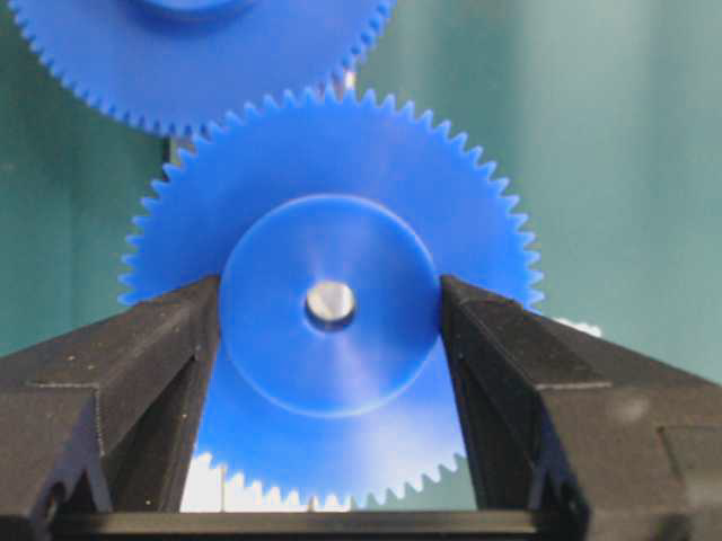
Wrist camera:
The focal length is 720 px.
Estimate depth: pixel (710, 366).
I'd estimate 22.9cm.
Estimate depth: pixel (339, 441).
I'd estimate 16.4cm.
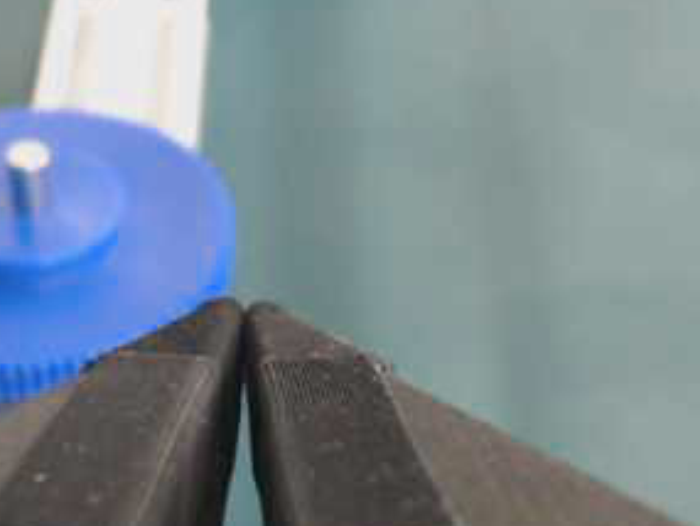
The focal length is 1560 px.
Estimate depth: pixel (448, 43).
I'd estimate 63.8cm.
Estimate depth: pixel (696, 106).
I'd estimate 61.2cm.
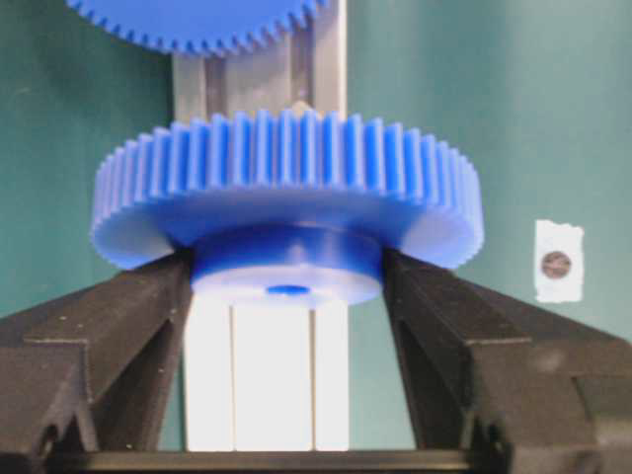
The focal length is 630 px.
Estimate depth: pixel (204, 397).
I'd estimate 23.2cm.
Estimate depth: pixel (449, 278).
I'd estimate 13.2cm.
